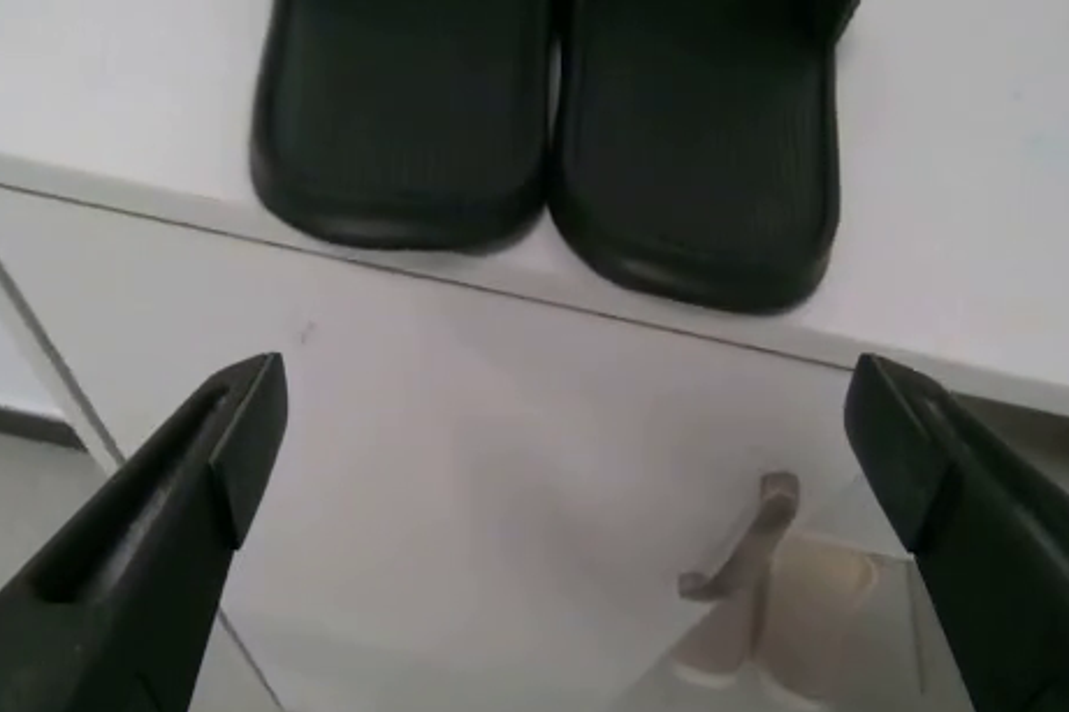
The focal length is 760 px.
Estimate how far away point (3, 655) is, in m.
0.07
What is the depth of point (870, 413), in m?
0.12
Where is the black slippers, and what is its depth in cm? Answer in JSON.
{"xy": [548, 119], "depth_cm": 19.3}
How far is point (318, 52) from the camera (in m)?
0.19
